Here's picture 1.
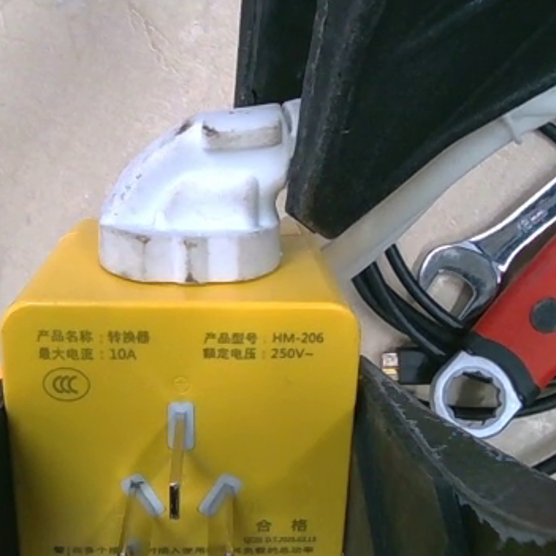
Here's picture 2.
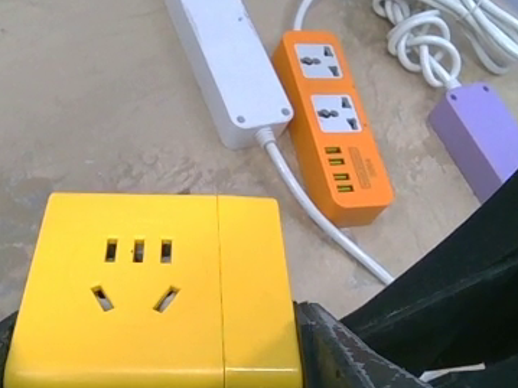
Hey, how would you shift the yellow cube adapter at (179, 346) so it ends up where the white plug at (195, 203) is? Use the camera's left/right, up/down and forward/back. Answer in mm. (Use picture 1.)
right: 2 / up: 24 / forward: 7
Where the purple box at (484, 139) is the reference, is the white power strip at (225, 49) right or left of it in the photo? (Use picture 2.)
left
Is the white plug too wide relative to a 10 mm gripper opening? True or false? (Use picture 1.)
true
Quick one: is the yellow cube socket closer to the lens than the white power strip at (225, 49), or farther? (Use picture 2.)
closer
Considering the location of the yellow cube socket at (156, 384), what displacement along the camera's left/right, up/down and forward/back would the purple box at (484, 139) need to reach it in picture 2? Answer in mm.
left: 230 / down: 91 / back: 366
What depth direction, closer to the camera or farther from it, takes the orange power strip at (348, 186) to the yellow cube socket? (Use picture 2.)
closer
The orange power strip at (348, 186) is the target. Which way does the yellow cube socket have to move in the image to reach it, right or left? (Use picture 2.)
right
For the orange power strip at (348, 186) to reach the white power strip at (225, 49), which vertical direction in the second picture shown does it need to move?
up
